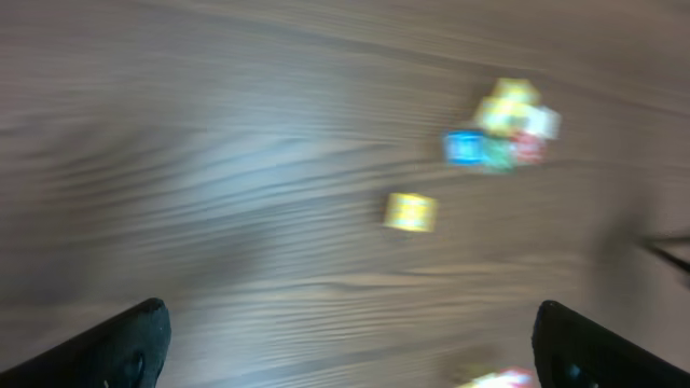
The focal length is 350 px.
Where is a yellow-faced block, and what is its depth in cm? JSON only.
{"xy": [411, 215], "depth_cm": 30.7}
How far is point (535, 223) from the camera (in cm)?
41.9
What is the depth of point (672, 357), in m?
0.555
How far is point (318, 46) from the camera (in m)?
0.302
